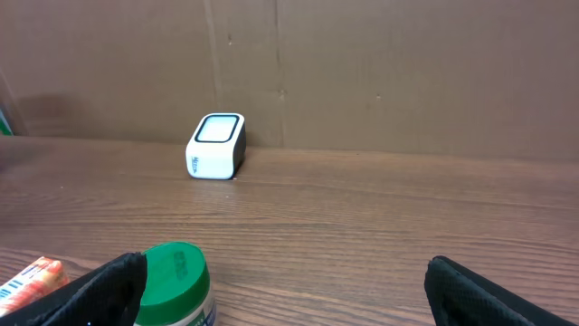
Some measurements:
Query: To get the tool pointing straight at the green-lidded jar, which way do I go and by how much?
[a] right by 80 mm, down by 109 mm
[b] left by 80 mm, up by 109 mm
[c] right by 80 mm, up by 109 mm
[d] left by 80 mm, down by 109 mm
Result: d
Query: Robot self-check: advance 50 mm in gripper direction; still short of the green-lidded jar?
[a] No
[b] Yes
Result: b
